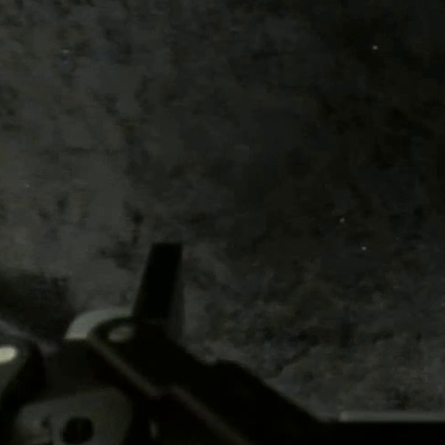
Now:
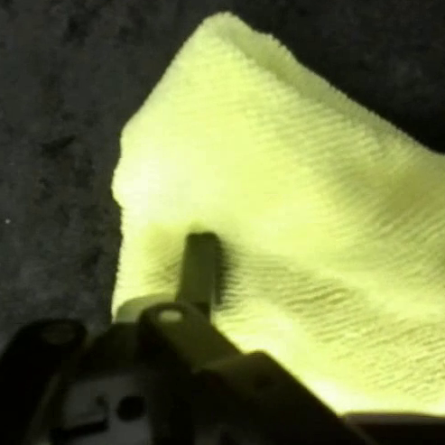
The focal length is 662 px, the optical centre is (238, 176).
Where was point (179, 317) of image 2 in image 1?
on the gripper
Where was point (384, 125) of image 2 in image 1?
out of view
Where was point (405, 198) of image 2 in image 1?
out of view
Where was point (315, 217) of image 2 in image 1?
out of view
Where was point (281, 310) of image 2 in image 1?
out of view
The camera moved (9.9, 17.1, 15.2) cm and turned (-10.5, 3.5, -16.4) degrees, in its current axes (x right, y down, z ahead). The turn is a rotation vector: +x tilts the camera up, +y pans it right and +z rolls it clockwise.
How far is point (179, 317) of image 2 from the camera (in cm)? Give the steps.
In image 1: it moves with the camera, so can't triangulate
Depth by eye: about 12.0 cm
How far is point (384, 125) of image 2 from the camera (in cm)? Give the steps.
In image 1: out of view, so can't triangulate
Depth by eye: about 16.2 cm
